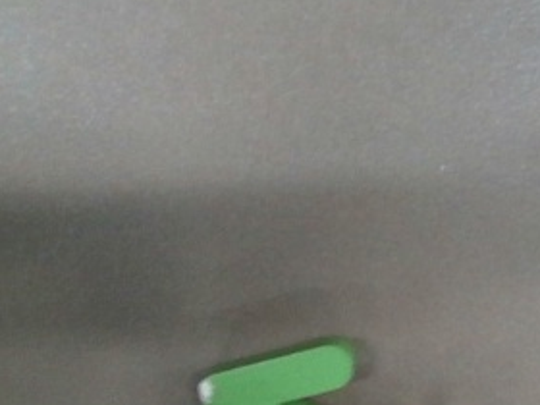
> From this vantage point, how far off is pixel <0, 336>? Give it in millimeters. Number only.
172
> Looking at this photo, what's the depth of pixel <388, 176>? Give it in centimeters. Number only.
15.2
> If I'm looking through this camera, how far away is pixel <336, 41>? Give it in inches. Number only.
6.0
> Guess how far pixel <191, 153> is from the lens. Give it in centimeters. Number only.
16.0
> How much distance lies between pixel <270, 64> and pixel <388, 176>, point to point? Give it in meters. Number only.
0.033
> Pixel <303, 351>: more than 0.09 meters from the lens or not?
Yep.
